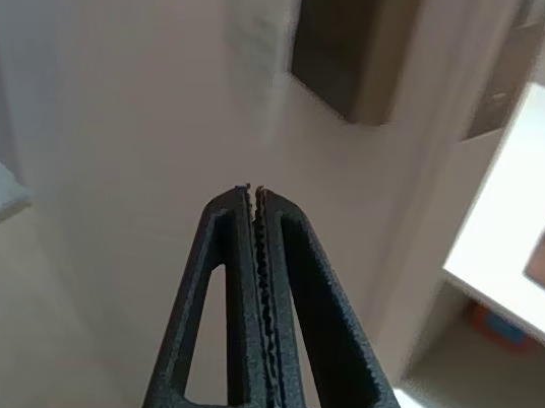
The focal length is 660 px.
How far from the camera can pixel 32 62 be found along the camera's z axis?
96.0cm

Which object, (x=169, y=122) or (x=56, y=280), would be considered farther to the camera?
(x=56, y=280)

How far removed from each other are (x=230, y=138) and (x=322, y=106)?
0.131 metres

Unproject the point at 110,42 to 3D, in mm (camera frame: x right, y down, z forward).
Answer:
(-163, -162, 653)

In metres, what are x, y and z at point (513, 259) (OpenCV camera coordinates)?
(0.305, 0.072, 0.882)

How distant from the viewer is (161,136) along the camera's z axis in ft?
2.017

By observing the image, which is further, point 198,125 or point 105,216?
point 105,216

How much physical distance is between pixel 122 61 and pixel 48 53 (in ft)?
0.910

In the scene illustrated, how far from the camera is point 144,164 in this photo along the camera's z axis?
2.232 feet

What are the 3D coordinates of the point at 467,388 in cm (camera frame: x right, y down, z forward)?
(32.9, 31.7, 115.6)

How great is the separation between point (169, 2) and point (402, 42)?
265mm

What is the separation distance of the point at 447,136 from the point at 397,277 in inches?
3.87

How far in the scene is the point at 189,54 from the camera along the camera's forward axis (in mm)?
511

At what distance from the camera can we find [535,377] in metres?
1.175

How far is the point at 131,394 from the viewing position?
3.608ft

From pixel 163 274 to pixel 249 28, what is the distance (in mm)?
388

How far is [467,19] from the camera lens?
28.2 cm

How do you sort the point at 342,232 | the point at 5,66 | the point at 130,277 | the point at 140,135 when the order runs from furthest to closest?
the point at 5,66, the point at 130,277, the point at 140,135, the point at 342,232

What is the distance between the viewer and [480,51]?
0.956ft

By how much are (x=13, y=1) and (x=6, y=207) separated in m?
0.626

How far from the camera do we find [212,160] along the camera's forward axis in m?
0.529

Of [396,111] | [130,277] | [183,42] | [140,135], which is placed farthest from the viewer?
[130,277]
